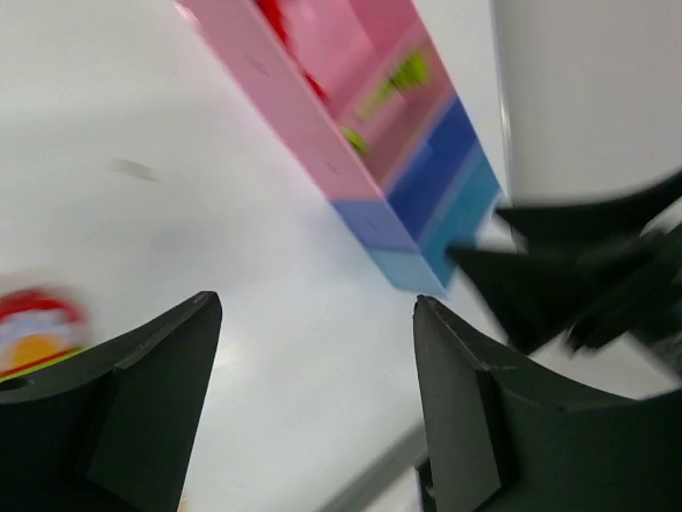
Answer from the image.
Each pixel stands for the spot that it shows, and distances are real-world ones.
straight-line distance the spot at pixel <448, 338> to the spot at pixel <581, 346> ... 176 mm
straight-line distance the containers at <353, 121> to the spot at pixel <385, 244> ... 128 mm
straight-line distance the spot at pixel <424, 6> to the spot at pixel <530, 405> ... 578 mm
straight-line distance the spot at pixel <433, 33> to the spot at pixel <64, 224> ... 464 mm
the spot at pixel <448, 338>/the containers at <353, 121> farther from lens ... the containers at <353, 121>
the spot at pixel <385, 244> camera distance ... 468 mm
the spot at pixel <530, 405> camera distance ... 60 mm
the spot at pixel <424, 6> depth estimate ... 539 mm
